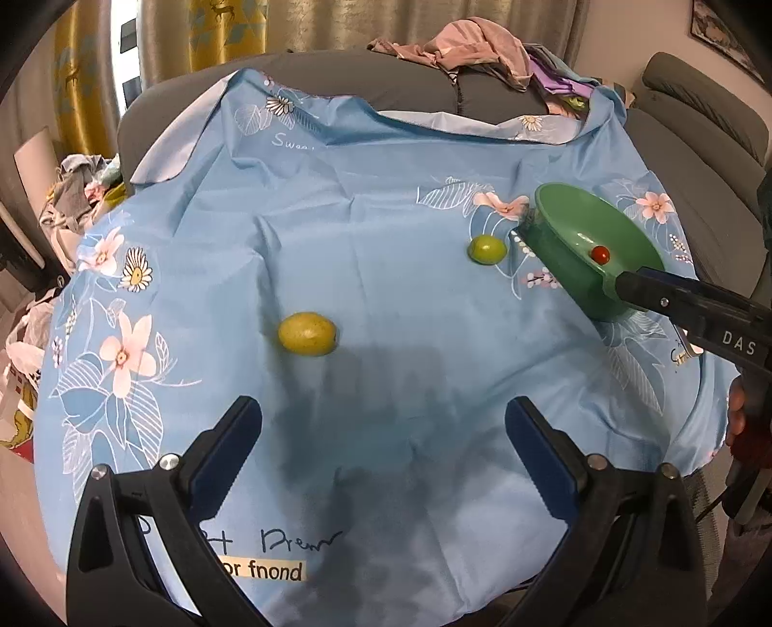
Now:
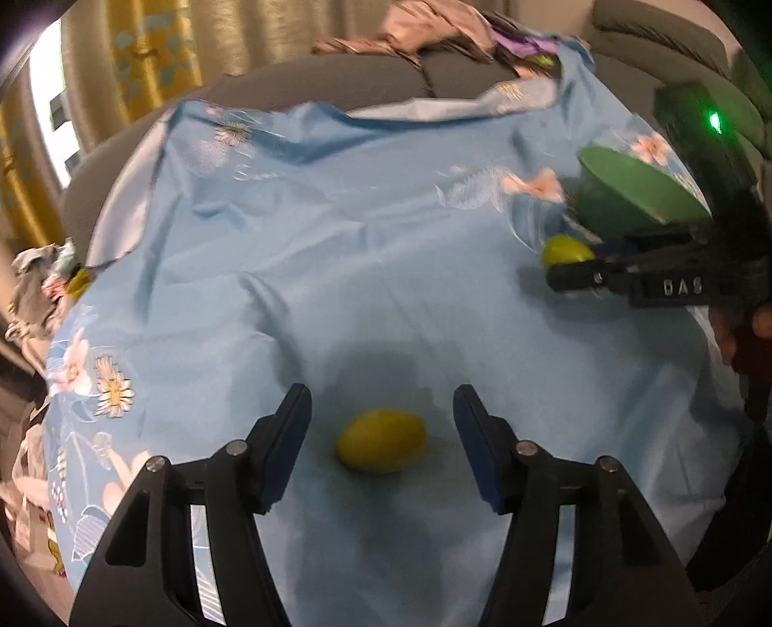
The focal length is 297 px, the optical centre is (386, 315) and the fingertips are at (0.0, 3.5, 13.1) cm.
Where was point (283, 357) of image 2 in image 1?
[266, 272]
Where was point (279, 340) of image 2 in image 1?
[267, 262]
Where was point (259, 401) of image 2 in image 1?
[242, 295]
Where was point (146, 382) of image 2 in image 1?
[163, 272]
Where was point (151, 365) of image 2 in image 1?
[170, 261]
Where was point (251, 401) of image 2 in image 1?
[236, 295]
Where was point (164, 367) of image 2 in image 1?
[181, 263]
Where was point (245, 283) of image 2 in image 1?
[255, 220]
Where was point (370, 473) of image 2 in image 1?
[293, 352]
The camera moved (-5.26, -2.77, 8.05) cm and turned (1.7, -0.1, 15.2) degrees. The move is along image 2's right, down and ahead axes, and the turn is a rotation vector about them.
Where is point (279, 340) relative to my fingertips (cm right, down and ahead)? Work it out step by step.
Same point in image 1: (267, 262)
Lens distortion: too large to triangulate
Estimated depth ≈ 18.9 cm
Right of the camera ≈ -7.2 cm
Down from the camera ≈ 1.7 cm
Offset = (right, down, depth) - fingertips = (-7.2, 1.7, 18.9) - (0.0, 3.5, 13.1) = (-7.2, -1.8, 5.8) cm
Would the fingertips close on that exact spot? no
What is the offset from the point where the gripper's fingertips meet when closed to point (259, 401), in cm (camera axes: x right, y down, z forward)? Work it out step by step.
Same point in image 1: (242, 295)
Lens distortion: too large to triangulate
Estimated depth ≈ 15.2 cm
Right of the camera ≈ -7.2 cm
Down from the camera ≈ 4.9 cm
Offset = (right, down, depth) - fingertips = (-7.2, 4.9, 15.2) - (0.0, 3.5, 13.1) = (-7.2, 1.4, 2.1) cm
Would the fingertips close on that exact spot? no
